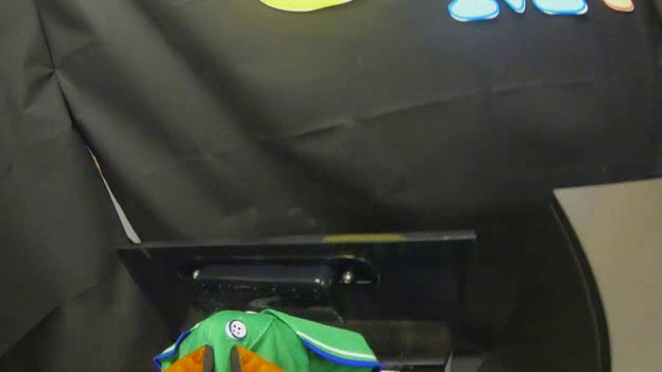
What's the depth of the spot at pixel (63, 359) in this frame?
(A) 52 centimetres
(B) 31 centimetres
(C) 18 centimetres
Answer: (A) 52 centimetres
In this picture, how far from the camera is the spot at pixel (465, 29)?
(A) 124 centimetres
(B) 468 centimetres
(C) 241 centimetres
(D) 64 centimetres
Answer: (D) 64 centimetres
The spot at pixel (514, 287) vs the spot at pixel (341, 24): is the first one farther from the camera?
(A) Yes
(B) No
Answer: (A) Yes
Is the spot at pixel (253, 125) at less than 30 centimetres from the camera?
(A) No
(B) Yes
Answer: (A) No
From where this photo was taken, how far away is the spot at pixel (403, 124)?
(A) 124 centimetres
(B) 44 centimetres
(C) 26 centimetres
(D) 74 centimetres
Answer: (D) 74 centimetres
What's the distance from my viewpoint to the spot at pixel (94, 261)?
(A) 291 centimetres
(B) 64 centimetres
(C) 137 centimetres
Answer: (B) 64 centimetres
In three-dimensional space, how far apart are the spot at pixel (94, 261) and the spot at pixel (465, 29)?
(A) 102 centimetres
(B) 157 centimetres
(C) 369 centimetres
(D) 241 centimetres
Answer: (A) 102 centimetres
